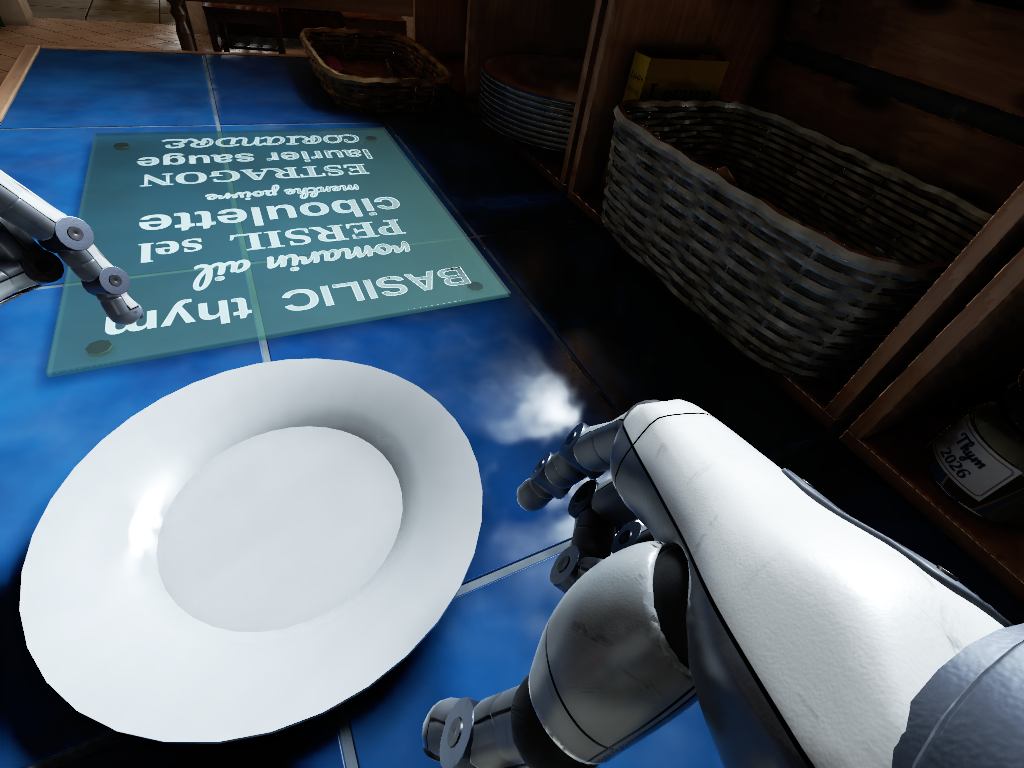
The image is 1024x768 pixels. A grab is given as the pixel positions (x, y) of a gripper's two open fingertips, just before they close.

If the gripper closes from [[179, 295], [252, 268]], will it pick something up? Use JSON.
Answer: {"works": true}

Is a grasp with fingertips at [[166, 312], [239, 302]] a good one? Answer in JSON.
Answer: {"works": false, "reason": "misses"}

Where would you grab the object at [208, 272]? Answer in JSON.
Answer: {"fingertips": [[178, 288], [255, 274]]}

